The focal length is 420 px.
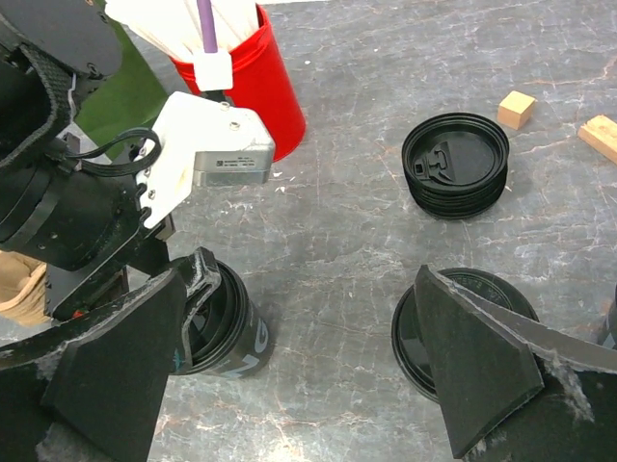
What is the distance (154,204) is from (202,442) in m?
0.253

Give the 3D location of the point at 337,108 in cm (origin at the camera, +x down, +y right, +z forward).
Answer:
(-15.7, 3.8, 53.4)

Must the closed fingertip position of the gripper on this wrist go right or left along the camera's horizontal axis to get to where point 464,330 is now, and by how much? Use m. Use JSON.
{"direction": "right", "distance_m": 0.043}

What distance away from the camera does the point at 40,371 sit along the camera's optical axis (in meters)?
0.068

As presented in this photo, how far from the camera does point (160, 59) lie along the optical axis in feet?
2.356

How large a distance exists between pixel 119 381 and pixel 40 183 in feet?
0.425

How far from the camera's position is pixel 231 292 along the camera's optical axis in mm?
308

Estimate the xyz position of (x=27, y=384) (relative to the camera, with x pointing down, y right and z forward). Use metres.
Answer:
(0.024, -0.044, 0.064)

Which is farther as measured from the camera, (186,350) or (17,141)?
(186,350)

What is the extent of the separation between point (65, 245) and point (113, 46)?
0.099 metres

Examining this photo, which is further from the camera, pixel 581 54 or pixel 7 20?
pixel 581 54

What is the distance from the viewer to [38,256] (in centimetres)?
20.2

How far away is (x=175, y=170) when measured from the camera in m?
0.200

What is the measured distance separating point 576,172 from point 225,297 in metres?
0.347

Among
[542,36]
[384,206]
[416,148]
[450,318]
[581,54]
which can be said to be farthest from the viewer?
[542,36]

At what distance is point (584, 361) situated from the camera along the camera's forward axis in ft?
0.228

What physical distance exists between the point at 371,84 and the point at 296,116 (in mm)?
116

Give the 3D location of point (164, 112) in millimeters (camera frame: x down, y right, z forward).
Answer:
(-62, -76, 217)

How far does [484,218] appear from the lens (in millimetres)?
400

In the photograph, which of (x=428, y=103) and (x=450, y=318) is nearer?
(x=450, y=318)

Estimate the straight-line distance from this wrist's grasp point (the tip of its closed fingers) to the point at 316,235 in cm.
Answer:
29.4

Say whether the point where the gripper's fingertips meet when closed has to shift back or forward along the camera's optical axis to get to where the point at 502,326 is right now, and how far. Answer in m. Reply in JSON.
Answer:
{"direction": "back", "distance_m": 0.057}

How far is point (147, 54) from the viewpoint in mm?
737

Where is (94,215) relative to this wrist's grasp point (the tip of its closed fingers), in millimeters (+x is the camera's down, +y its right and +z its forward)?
(-25, -103, 57)

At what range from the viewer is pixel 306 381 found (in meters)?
0.366

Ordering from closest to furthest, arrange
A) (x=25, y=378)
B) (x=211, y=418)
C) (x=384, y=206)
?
(x=25, y=378)
(x=211, y=418)
(x=384, y=206)

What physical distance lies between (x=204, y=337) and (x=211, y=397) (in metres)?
0.120
